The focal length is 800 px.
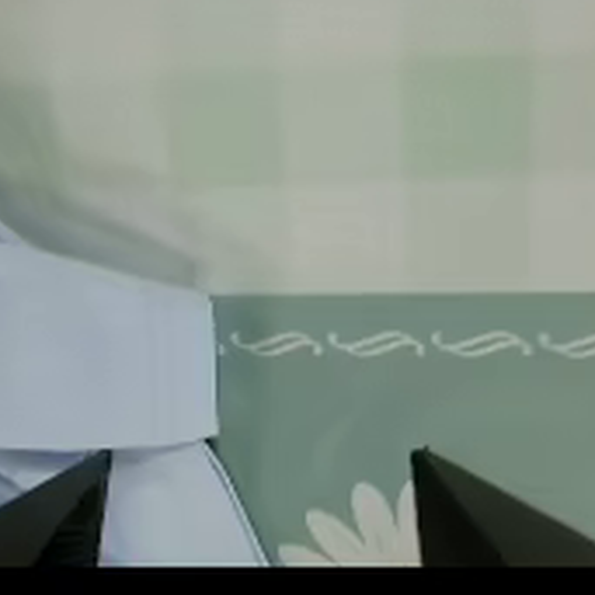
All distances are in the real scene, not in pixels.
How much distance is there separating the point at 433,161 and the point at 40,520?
179mm

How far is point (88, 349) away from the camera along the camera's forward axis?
0.980 ft

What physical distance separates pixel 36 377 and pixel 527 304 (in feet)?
0.589

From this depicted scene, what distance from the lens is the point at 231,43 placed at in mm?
271

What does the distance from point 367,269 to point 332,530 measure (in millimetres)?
104

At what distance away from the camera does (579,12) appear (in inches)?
10.11

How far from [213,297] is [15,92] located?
0.336 feet

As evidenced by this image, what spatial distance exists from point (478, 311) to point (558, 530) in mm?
139

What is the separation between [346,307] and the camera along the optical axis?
0.940 feet

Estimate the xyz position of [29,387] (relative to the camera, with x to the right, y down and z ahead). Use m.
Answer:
(-0.101, 0.034, 0.295)

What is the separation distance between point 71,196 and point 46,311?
0.044 metres

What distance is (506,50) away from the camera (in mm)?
262

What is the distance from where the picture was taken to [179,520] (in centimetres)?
31.7

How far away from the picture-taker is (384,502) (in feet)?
0.993

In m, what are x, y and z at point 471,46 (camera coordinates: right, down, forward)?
(0.056, -0.080, 0.263)

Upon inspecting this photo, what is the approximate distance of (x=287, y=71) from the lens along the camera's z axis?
27.1cm

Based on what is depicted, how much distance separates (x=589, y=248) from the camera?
27.1cm

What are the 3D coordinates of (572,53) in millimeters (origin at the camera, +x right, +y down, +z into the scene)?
(86, -77, 260)
